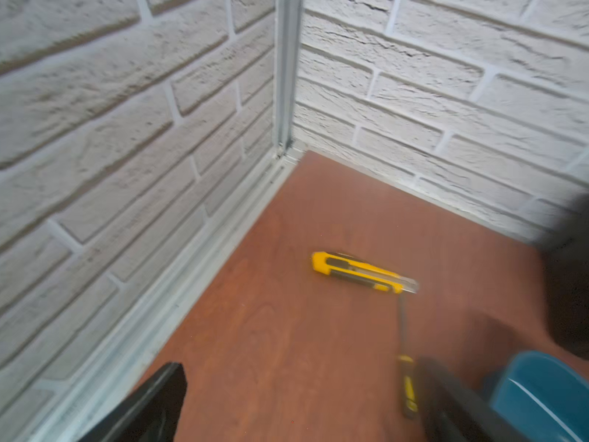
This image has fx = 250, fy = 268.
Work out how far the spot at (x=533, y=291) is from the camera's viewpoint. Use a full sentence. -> The camera is separated from the spot at (x=533, y=291) by 387 millimetres.
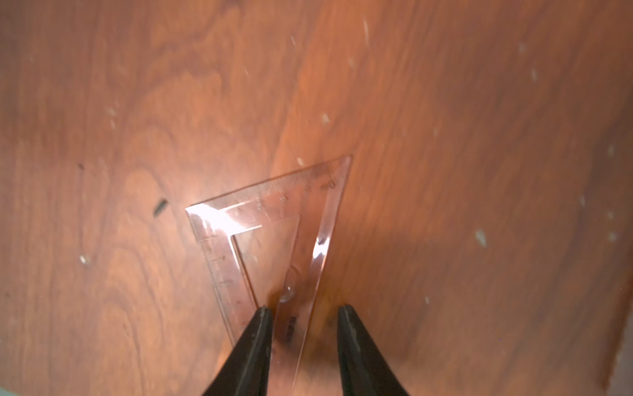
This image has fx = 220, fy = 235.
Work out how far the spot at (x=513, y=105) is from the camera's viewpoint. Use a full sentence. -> The camera is separated from the spot at (x=513, y=105) by 81 millimetres.
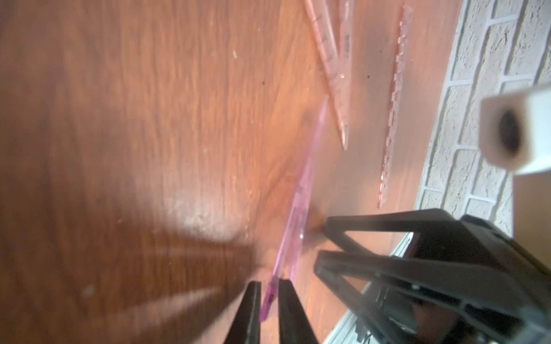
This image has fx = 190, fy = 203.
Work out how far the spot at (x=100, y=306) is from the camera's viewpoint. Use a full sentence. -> The camera is separated from the spot at (x=100, y=306) by 58 millimetres.
